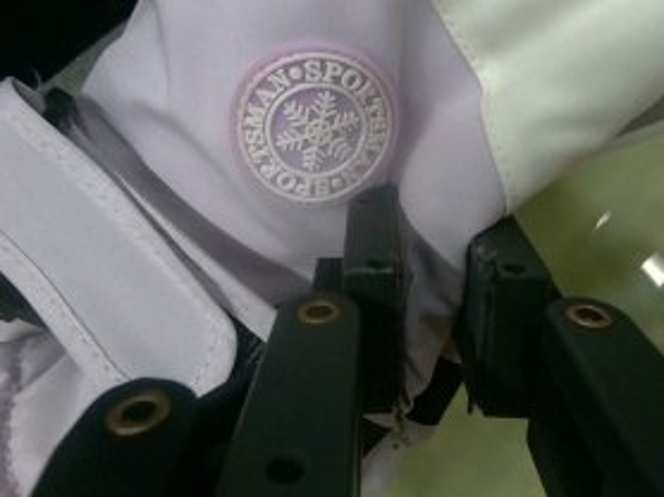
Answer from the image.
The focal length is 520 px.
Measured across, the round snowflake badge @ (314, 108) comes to 2.8cm.
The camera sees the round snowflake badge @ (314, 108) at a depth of 9.1cm.
